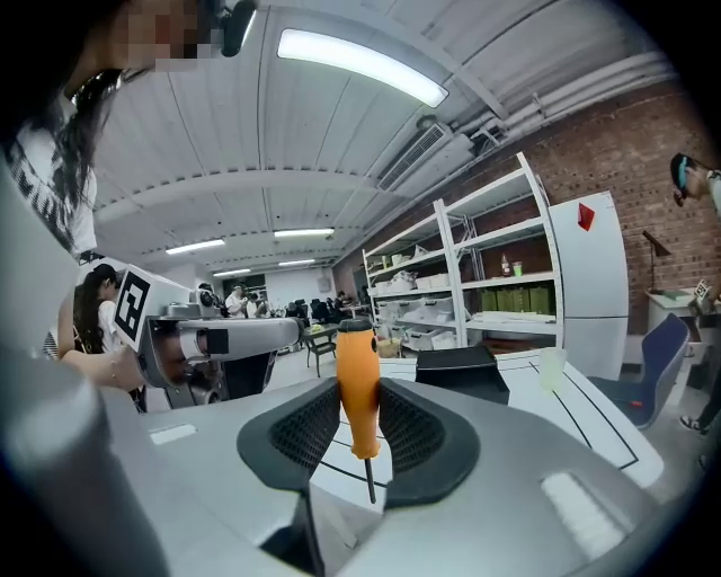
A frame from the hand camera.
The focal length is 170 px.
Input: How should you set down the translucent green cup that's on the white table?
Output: Lower it upright and gently, keeping a light grip so it doesn't get squashed or tip over.
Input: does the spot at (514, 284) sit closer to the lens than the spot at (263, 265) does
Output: yes
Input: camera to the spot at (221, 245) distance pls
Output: about 354 cm
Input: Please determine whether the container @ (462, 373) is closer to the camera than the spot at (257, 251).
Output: yes
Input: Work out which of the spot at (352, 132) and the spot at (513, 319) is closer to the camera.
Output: the spot at (513, 319)
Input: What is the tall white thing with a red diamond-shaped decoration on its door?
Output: A refrigerator.
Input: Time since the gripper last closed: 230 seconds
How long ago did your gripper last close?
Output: 230 seconds ago.
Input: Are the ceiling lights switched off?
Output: No, they're on.
